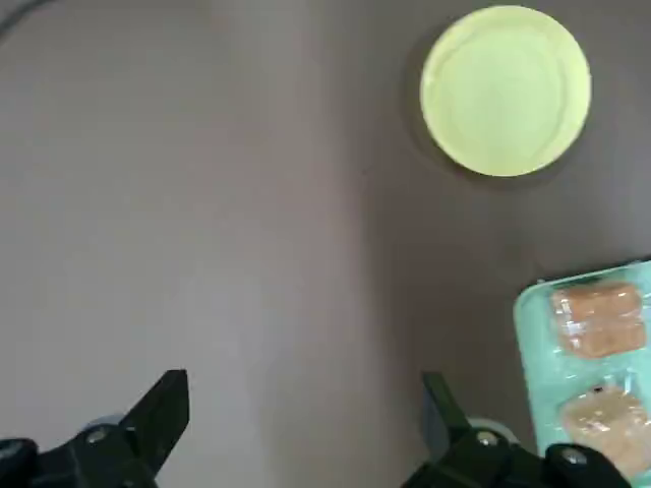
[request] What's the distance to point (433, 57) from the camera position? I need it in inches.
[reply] about 17.1 in
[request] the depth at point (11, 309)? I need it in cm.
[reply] about 48.0 cm
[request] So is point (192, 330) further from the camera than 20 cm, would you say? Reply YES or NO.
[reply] YES
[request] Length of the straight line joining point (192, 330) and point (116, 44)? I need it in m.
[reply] about 0.351 m
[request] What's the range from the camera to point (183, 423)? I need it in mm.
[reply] about 136 mm
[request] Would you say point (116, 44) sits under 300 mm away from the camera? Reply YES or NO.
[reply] NO
